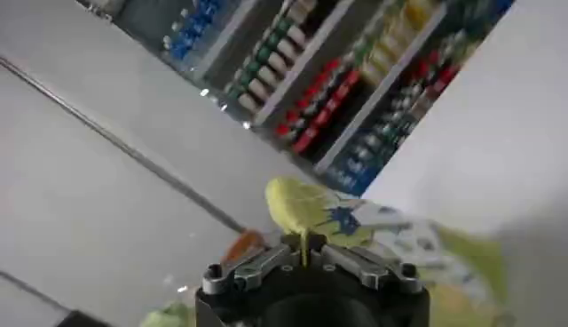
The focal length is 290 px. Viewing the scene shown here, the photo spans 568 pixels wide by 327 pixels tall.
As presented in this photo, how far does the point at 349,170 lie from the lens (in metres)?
1.439

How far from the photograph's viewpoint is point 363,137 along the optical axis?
1464 mm

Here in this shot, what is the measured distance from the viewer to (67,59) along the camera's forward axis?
1.730 metres

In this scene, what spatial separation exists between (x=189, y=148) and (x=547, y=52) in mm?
1742

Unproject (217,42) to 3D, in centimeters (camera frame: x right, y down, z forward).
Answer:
(-28.1, -52.3, 122.2)

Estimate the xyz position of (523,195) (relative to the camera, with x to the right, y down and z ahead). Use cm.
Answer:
(25.4, 3.0, 31.0)

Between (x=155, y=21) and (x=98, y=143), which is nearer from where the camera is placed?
(x=155, y=21)

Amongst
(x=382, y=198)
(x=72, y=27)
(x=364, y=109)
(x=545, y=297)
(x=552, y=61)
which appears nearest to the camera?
(x=545, y=297)

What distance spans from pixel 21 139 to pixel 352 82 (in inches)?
79.28

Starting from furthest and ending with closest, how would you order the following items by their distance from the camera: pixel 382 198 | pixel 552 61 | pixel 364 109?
1. pixel 364 109
2. pixel 382 198
3. pixel 552 61

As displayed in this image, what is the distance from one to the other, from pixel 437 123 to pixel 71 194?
215.0 centimetres

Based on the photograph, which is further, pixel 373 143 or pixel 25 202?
pixel 25 202

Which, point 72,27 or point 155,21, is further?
point 72,27

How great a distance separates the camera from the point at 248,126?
119.0 centimetres

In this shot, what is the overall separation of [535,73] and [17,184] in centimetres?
251.9

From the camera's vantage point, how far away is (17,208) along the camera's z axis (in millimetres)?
1875

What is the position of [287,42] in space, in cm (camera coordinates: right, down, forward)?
(1.3, -54.3, 127.2)

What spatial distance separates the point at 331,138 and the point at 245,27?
2.165 feet

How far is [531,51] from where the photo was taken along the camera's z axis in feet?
1.465

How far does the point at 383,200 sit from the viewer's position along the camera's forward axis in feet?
1.783

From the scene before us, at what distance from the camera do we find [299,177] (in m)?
1.911

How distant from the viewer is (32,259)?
1.943 meters

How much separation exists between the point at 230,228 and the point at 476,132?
172.0 centimetres
